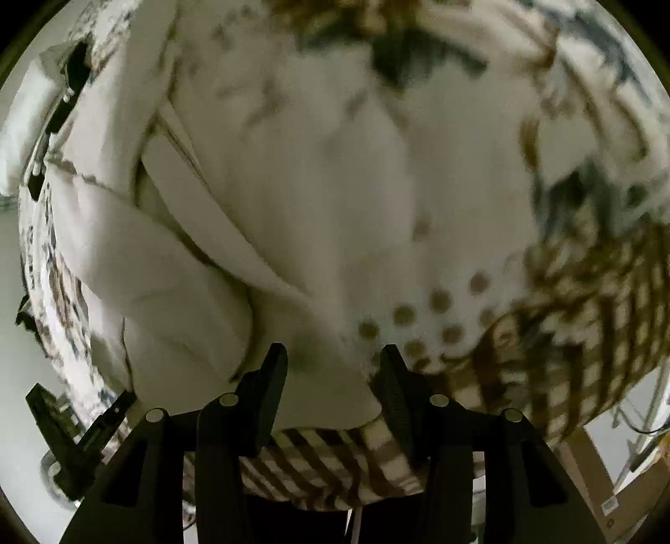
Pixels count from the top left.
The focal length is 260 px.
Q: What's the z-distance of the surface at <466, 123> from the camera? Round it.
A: Looks like 9 cm.
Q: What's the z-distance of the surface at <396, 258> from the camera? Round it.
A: Looks like 12 cm.
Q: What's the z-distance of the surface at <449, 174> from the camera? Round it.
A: Looks like 11 cm.
